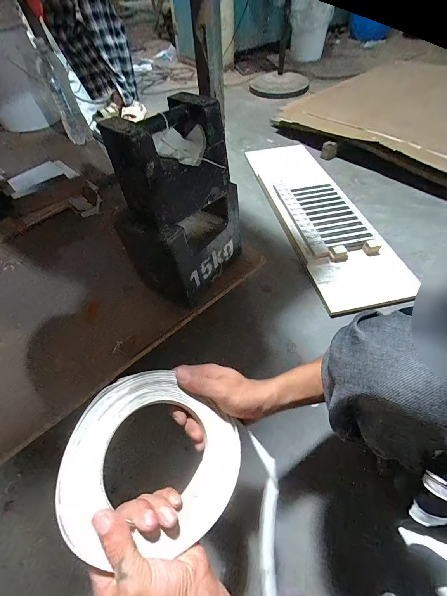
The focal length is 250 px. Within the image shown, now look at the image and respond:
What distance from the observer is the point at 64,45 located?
136.2cm

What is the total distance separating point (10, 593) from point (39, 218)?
820mm

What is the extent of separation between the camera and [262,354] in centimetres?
66.8

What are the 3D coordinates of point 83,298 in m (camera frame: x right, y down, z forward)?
(-0.334, 0.002, 0.602)

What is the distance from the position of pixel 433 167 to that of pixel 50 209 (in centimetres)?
157.3

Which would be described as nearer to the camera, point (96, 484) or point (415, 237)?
point (96, 484)

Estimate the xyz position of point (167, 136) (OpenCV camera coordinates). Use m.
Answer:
(-0.089, -0.253, 0.395)

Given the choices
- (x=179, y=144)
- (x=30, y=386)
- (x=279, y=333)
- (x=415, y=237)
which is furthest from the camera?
(x=415, y=237)

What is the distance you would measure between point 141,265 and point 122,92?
5.228 ft

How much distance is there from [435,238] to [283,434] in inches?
34.10

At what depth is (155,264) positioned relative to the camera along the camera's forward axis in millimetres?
523

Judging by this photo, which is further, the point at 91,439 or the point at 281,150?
the point at 281,150

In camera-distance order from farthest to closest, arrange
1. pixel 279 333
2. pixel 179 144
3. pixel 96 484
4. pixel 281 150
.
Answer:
pixel 281 150, pixel 279 333, pixel 179 144, pixel 96 484

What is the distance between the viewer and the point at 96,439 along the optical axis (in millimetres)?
255

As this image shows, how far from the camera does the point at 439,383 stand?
17.1 cm

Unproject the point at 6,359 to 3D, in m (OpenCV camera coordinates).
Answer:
(-0.455, 0.128, 0.527)

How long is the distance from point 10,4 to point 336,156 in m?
1.45

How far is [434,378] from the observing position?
0.566 feet

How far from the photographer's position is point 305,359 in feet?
2.13

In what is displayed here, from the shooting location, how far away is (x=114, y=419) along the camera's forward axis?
10.65 inches

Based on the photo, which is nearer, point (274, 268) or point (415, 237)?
point (274, 268)

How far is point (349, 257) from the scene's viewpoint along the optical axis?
0.84m

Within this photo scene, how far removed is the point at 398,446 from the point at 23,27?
5.355ft
